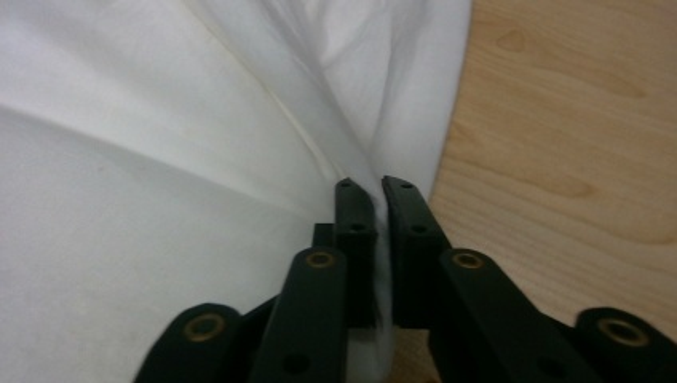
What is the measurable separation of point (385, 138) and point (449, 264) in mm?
51

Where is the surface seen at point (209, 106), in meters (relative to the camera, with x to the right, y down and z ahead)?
(-0.043, -0.029, 0.117)

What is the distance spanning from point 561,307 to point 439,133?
2.67 inches

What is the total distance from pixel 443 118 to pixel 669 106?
102mm

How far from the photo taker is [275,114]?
0.379ft

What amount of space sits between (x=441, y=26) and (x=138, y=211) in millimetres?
141

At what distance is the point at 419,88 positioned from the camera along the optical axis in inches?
4.90

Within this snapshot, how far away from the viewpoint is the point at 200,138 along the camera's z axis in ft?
0.362

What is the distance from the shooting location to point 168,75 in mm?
124

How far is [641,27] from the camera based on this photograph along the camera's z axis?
16.4 cm

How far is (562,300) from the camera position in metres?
0.109

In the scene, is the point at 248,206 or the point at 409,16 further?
the point at 409,16

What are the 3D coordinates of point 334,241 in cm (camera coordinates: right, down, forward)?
(-0.1, 1.1, 7.7)

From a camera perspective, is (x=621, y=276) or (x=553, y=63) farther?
(x=553, y=63)

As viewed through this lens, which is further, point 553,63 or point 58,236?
point 553,63

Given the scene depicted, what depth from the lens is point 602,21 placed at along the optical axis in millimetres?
163

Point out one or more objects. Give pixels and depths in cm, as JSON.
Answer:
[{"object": "cloth", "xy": [160, 160], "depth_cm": 10.6}]

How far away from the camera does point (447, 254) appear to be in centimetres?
7.2
